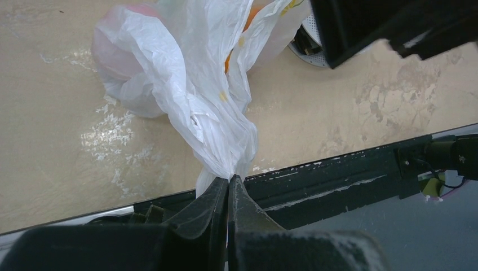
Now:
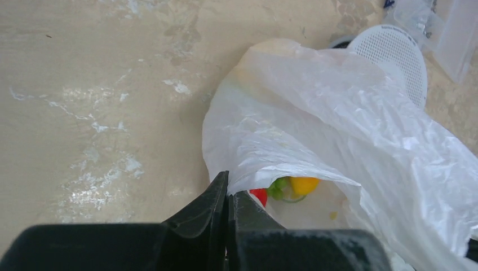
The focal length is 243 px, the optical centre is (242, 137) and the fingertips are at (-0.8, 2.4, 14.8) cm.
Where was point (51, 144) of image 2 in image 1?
[78, 95]
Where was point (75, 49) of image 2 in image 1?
[83, 19]
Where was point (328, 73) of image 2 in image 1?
out of view
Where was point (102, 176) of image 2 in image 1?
[123, 116]
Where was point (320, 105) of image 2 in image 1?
out of view
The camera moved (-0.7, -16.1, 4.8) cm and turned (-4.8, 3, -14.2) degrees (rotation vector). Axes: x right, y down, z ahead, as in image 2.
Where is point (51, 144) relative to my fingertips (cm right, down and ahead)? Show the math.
In image 1: (78, 95)
Lens distortion: small
Without the rotation = (78, 95) rotated by (4.8, -3, 14.2) degrees = (73, 28)
Parallax in y = 28 - 144 = -116 px
Pixels from centre = 28 - 137 = -109 px
Depth = (focal length * move down - pixels from centre * move ahead) / parallax = (243 * (-16.1) - (-109) * 4.8) / (-116) = (-3912.3 - (-523.2)) / (-116) = -3389.1 / (-116) = 29.2 cm
Right of the camera ≈ -23.4 cm
Down from the camera ≈ 0.9 cm
From the fingertips = (right, down, depth) - fingertips = (-23.4, 0.9, 29.2) - (-0.8, 2.4, 14.8) = (-22.6, -1.5, 14.4) cm
Between the fingers? no
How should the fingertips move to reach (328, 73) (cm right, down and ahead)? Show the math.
In image 1: out of view, so can't triangulate
Estimated depth ≈ 22.2 cm
Right of the camera = (x - centre x) * depth / focal length = (328 - 242) * 22.2 / 243 = 7.9 cm
Down from the camera = (y - centre y) * depth / focal length = (73 - 137) * 22.2 / 243 = -5.8 cm
From the fingertips = (right, down, depth) - fingertips = (7.9, -5.8, 22.2) - (-0.8, 2.4, 14.8) = (8.7, -8.2, 7.4) cm
Between the fingers? no
